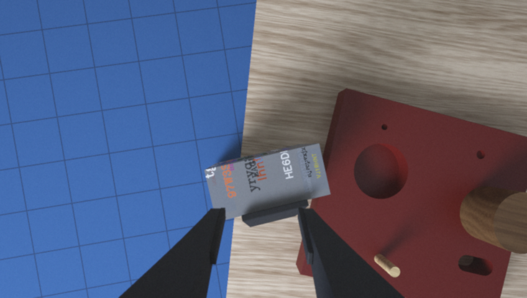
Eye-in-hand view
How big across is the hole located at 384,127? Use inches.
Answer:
0.2 inches.
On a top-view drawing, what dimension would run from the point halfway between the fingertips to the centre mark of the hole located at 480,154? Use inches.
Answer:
7.7 inches.
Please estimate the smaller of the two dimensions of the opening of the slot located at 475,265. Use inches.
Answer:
0.6 inches.
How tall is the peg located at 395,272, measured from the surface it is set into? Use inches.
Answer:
1.0 inches.
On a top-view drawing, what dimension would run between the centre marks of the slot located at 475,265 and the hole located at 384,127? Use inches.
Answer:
5.7 inches.
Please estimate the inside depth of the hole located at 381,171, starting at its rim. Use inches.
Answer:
0.6 inches.
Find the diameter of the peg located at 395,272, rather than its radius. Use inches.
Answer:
0.3 inches.
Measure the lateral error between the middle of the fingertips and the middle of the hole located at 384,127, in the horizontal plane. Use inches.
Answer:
4.7 inches.
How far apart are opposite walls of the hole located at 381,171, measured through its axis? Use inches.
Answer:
1.9 inches.
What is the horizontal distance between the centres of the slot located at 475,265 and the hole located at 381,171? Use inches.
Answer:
4.6 inches.
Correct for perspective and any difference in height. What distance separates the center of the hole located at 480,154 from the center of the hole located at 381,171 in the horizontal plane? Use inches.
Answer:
3.5 inches.
